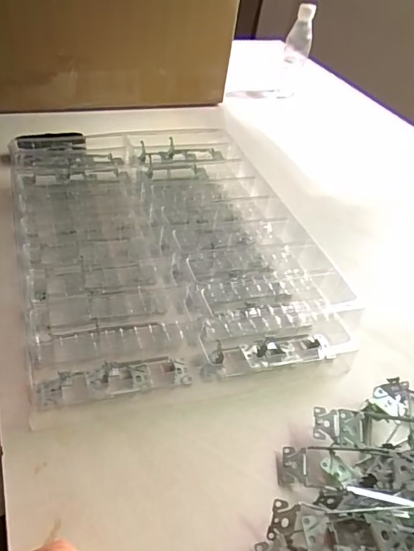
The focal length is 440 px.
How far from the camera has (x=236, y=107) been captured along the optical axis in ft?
3.406

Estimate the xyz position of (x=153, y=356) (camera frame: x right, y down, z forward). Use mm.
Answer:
(-56, 85, 444)

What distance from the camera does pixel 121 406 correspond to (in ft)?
1.303

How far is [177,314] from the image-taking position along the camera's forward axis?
490mm

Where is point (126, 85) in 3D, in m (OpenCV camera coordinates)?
(-0.165, -0.377, 0.911)

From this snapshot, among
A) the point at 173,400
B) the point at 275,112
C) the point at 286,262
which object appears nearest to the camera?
the point at 173,400

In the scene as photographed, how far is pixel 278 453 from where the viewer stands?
0.386 metres

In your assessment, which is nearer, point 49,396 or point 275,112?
point 49,396

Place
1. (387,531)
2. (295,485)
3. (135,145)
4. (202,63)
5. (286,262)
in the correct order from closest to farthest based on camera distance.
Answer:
(387,531), (295,485), (286,262), (135,145), (202,63)

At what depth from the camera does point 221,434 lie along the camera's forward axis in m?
0.394

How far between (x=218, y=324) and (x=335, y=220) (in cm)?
33.8

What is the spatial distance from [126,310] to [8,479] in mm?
213

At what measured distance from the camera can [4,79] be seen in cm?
84.0

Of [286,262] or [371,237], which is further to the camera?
[371,237]

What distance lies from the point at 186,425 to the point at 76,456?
10.4 cm

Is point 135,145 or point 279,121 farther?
point 279,121

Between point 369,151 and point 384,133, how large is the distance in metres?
0.047

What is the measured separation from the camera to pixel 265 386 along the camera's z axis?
1.454 ft

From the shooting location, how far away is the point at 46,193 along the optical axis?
0.588 m

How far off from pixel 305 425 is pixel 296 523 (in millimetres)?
105

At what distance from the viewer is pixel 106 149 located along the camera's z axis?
2.149 feet

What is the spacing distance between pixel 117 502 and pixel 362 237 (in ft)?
1.680

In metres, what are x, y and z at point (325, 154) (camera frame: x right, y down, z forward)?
(0.280, -0.286, 1.124)
